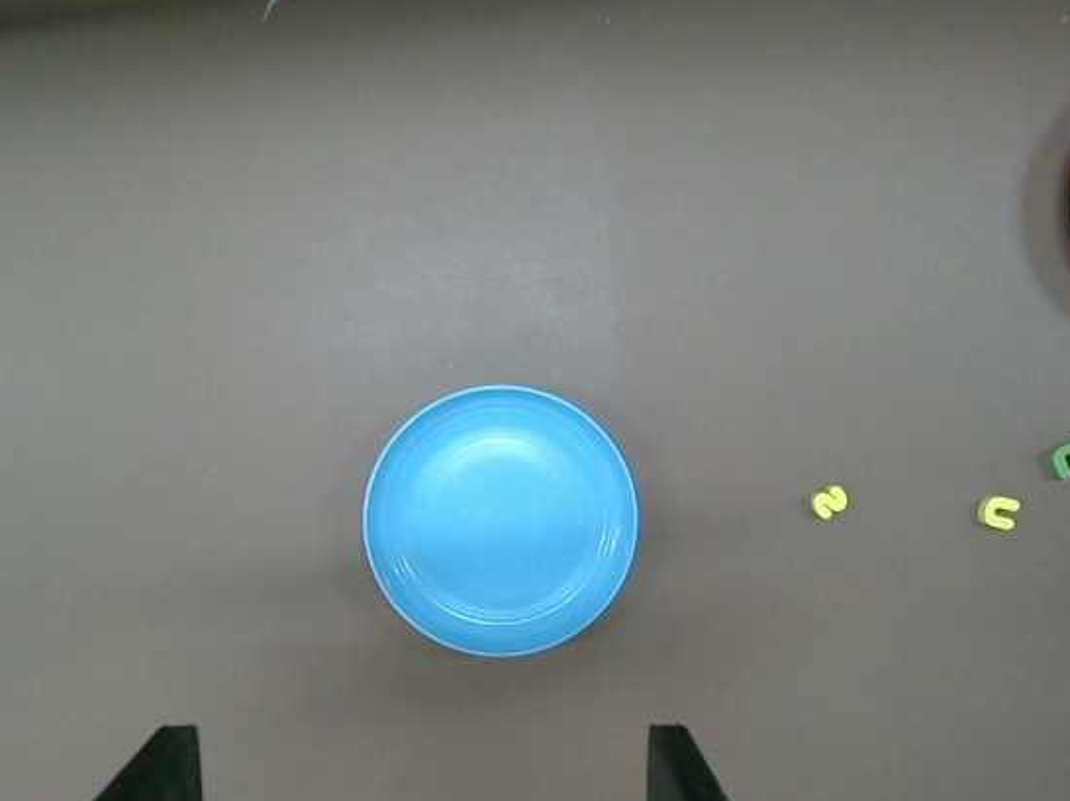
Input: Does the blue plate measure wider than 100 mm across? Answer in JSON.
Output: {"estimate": true}
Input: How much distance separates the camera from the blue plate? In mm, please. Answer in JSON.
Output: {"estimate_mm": 564}
